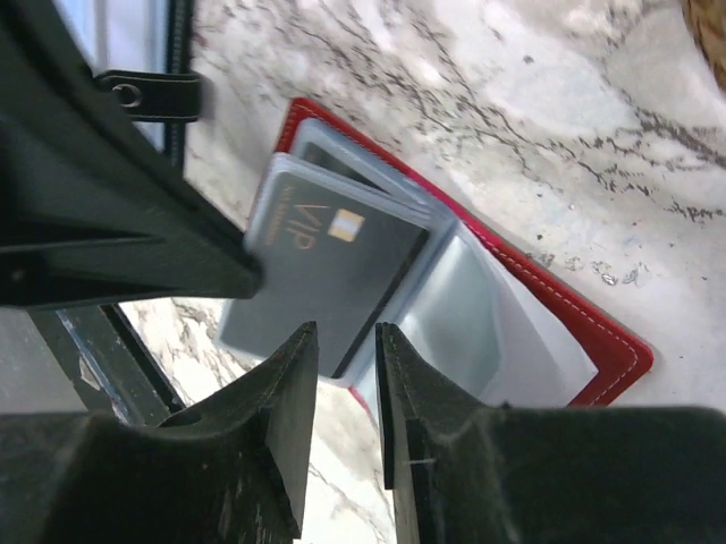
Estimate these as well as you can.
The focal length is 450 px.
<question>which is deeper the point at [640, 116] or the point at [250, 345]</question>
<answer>the point at [250, 345]</answer>
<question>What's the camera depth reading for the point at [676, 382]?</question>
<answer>13.4cm</answer>
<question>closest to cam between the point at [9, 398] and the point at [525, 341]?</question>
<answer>the point at [525, 341]</answer>
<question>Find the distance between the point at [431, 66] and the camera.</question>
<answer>15.1cm</answer>
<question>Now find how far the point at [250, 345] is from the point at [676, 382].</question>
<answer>15.0cm</answer>
